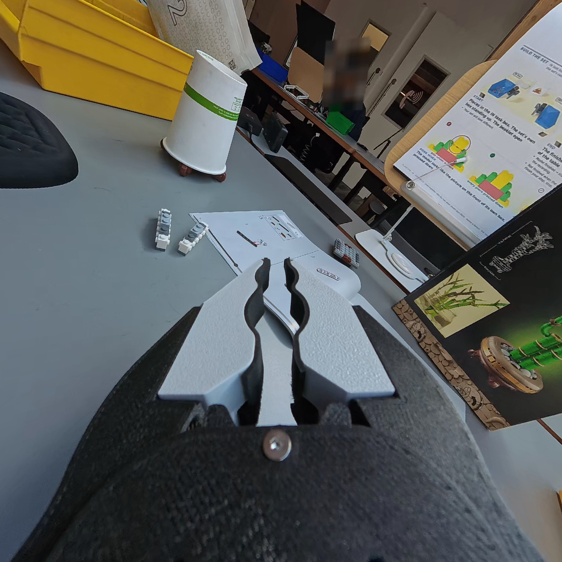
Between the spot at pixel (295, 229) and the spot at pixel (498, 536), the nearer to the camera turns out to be the spot at pixel (498, 536).
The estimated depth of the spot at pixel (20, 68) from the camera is 0.289 m.
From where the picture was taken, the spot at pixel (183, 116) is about 0.286 m away.
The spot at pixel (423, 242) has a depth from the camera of 1.212 m.
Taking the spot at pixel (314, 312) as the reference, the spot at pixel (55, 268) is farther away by 0.071 m.
